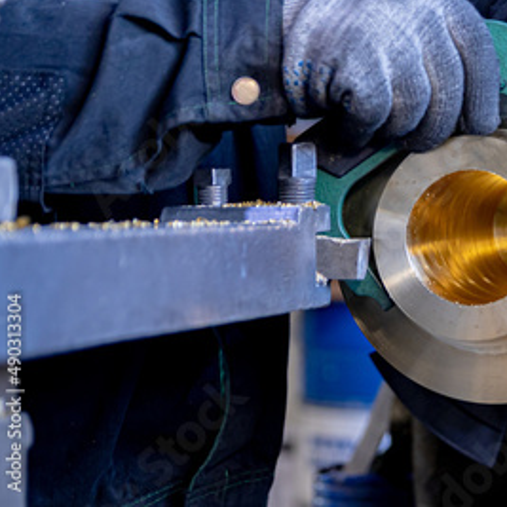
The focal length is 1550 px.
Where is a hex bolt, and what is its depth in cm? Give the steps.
Pixel: (297, 173)
Edge pixels: (297, 145), (297, 202)
Span in pixels = 202 - 145 = 57 px
Physical span ≈ 3.4 cm
Distance = focal length × physical span / span in pixels = 1550 × 3.4 / 57 = 92.5 cm
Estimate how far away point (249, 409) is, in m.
1.114
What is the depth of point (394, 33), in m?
0.879
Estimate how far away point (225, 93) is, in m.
0.883
